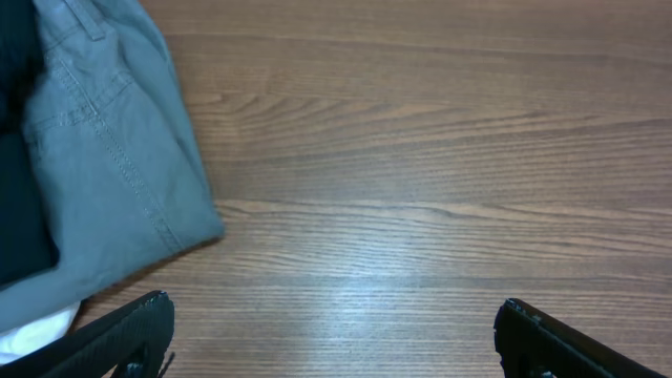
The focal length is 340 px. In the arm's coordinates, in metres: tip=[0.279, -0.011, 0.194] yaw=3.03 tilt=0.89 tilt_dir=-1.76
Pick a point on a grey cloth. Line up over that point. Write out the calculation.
Grey cloth: at (116, 161)
Going straight down, the gripper lands at: (309, 334)
Error right in the picture ≈ -0.153 m
Error up in the picture ≈ 0.115 m
Picture right, in the arm's axes = (cos(yaw), sin(yaw)) = (cos(3.03), sin(3.03)) = (-0.994, 0.111)
Picture up, in the arm's axes = (-sin(yaw), cos(yaw)) = (-0.111, -0.994)
Move = error right × picture right + error up × picture up = -0.153 × (-0.994, 0.111) + 0.115 × (-0.111, -0.994) = (0.139, -0.131) m
New position = tip + move = (0.279, -0.011) + (0.139, -0.131) = (0.418, -0.142) m
Length of the move = √(0.139² + (-0.131)²) = 0.191 m
Lined up before moving (within 0.02 m)? 0.191 ≥ 0.02, so no
